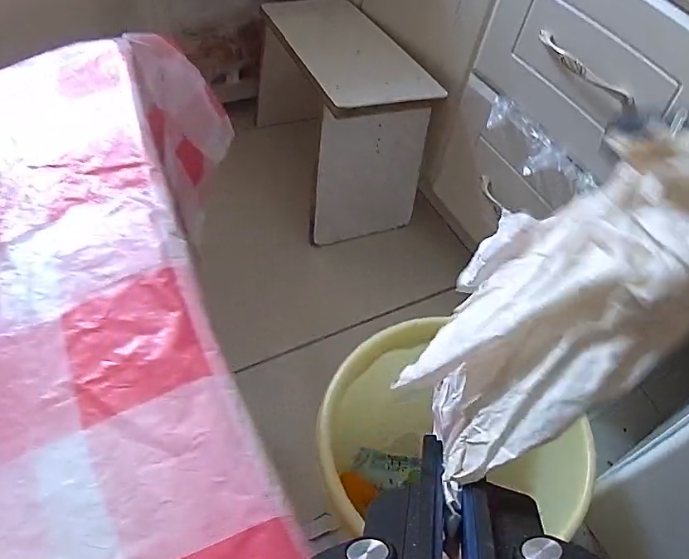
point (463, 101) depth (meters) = 0.670
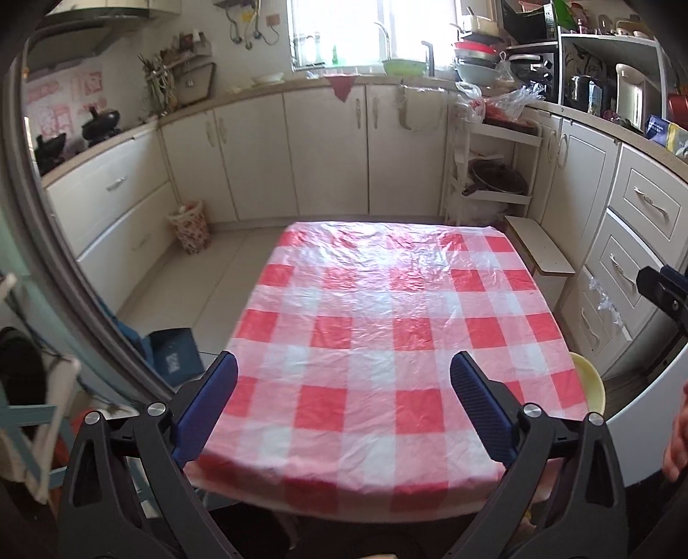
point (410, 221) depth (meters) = 1.340
